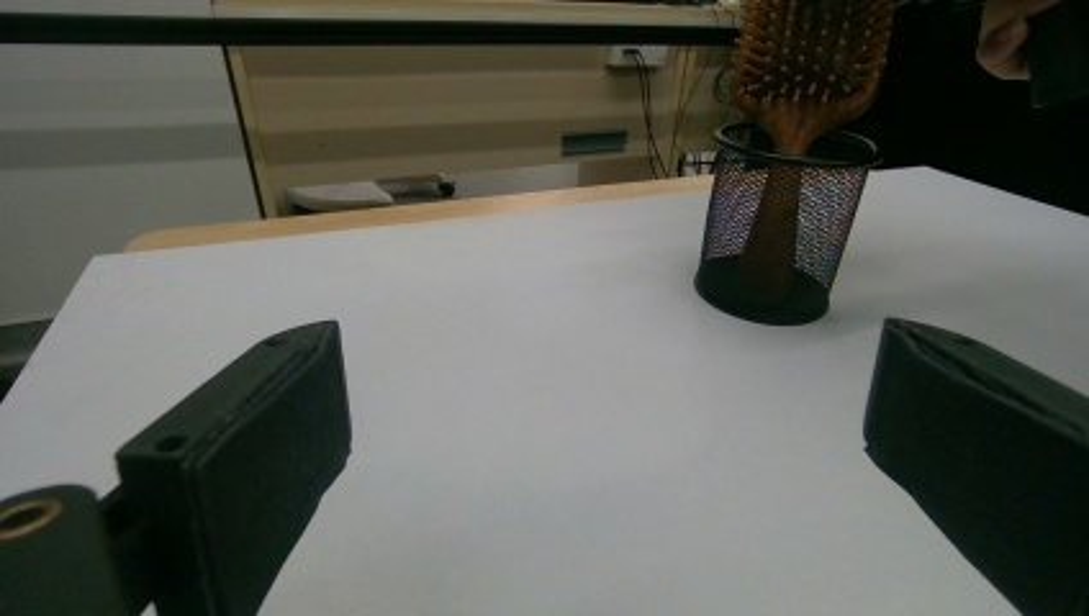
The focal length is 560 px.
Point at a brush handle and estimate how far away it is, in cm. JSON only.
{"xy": [766, 275], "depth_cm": 31.4}
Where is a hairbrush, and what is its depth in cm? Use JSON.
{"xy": [810, 50], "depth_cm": 31.2}
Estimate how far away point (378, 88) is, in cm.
132.3
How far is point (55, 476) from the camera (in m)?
0.206
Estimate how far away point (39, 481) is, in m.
0.204
